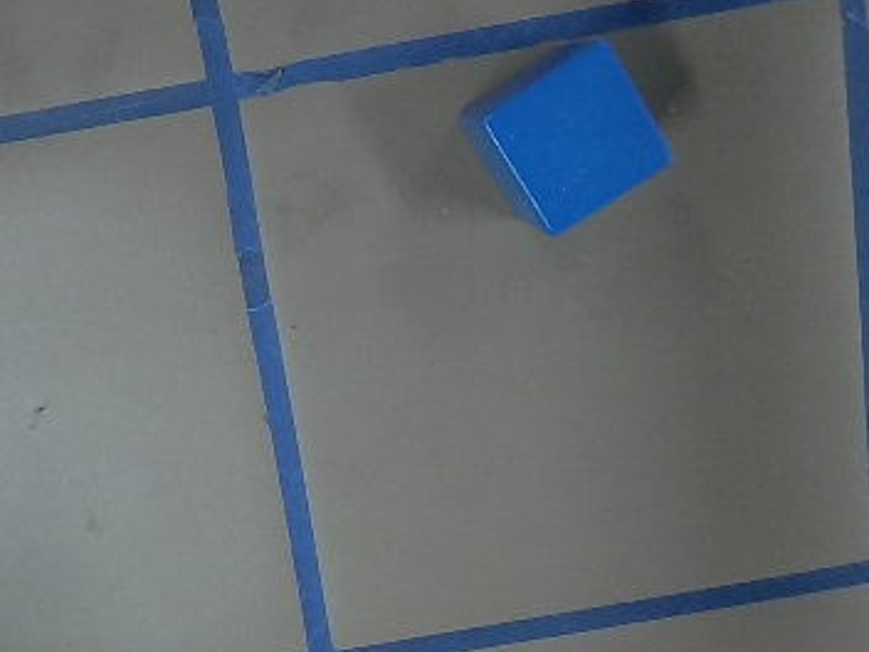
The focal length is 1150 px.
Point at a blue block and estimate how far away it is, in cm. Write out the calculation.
Pixel: (569, 137)
Edge pixels: (499, 180), (638, 94)
Size in pixels = sqrt((638 - 499)^2 + (180 - 94)^2) = 163 px
Physical size: about 5.3 cm
Distance from the camera = focal length * physical size / size in pixels = 1150 * 5.3 / 163 = 37.4 cm
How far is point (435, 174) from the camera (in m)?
0.44
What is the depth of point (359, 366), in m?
0.46
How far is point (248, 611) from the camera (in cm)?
47.8
